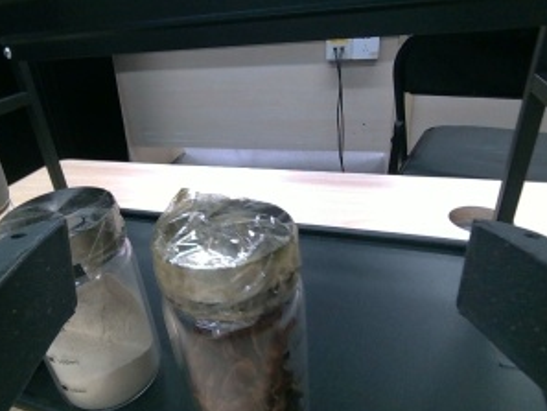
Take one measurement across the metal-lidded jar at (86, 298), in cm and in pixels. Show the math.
True size ≈ 13.7 cm
Edges: (47, 195), (127, 403)
Apparent size = √((127 − 47)² + (403 − 195)²) = 223 px
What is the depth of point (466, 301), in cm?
9.2
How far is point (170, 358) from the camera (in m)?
0.28
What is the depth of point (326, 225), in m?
0.39
